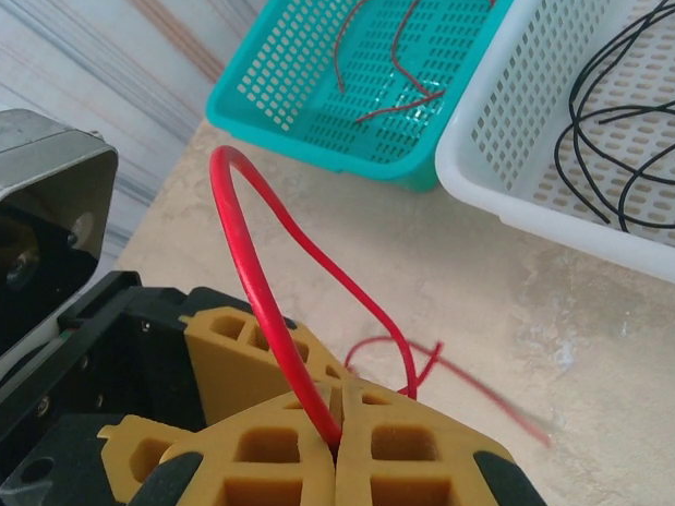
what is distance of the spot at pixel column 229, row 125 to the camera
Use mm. Approximately 409 millimeters.
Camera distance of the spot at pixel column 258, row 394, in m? Approximately 0.144 meters.
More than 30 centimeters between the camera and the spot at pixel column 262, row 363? No.
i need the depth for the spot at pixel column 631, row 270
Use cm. Approximately 30.9 centimeters.
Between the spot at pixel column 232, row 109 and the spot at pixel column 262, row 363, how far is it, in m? Approximately 0.373 meters.
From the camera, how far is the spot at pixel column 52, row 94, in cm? Approximately 52.4 centimeters.
